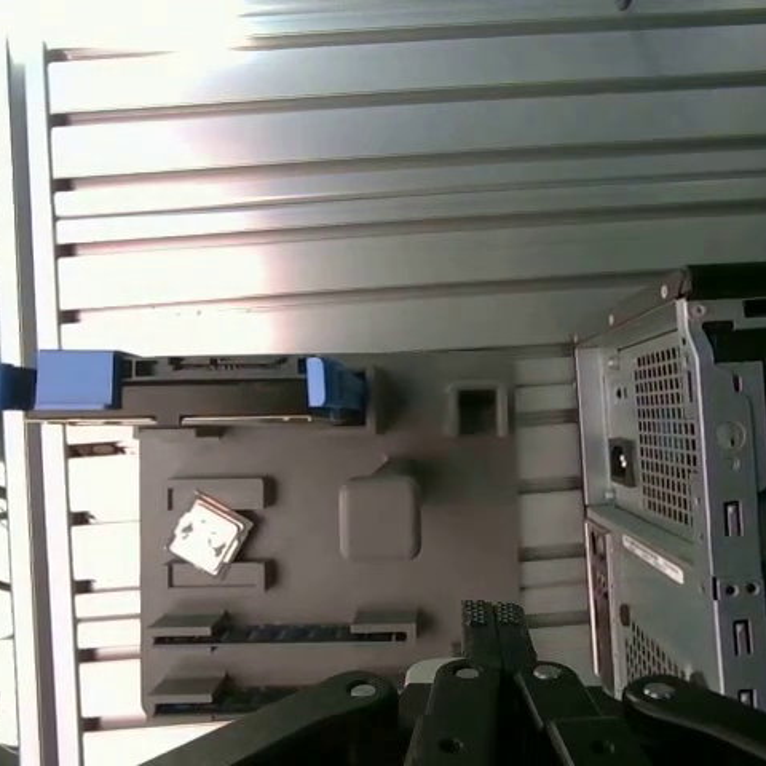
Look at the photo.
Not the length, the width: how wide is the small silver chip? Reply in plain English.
My estimate is 3.7 cm.
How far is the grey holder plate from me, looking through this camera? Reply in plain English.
That's 36.9 cm.
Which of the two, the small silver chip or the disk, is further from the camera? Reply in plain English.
The small silver chip, it's more distant.
